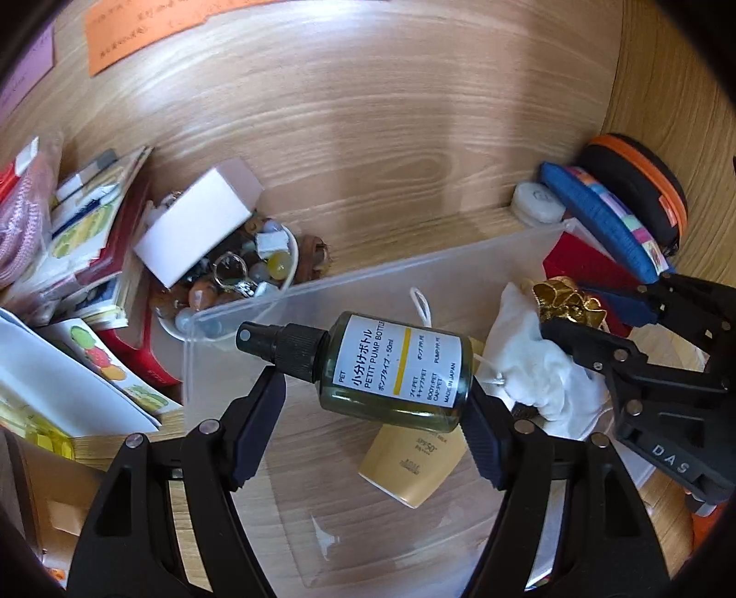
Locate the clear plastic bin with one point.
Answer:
(287, 298)

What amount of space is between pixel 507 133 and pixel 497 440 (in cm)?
27.5

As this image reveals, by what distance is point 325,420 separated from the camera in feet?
0.534

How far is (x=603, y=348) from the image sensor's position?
0.301 ft

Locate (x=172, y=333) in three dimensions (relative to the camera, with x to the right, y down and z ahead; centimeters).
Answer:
(-11.9, 2.2, 14.1)

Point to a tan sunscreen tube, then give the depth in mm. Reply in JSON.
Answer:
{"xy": [410, 465], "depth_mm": 119}

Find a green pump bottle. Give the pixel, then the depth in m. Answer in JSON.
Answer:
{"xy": [396, 368], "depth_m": 0.090}

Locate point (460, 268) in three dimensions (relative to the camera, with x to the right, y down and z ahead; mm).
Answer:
(51, -16, 149)

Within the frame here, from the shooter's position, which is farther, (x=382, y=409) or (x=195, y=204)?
(x=195, y=204)

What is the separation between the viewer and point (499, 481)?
0.060 meters

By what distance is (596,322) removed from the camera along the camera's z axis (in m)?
0.107

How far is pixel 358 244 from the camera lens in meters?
0.259

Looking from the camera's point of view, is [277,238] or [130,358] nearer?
[130,358]

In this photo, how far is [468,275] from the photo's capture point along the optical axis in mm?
156

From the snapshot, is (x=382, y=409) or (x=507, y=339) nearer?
(x=382, y=409)

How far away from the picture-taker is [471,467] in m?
0.140

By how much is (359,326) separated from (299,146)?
153 mm

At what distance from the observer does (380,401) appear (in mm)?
90

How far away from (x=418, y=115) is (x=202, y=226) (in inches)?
7.04

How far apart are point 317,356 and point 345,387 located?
0.051 ft
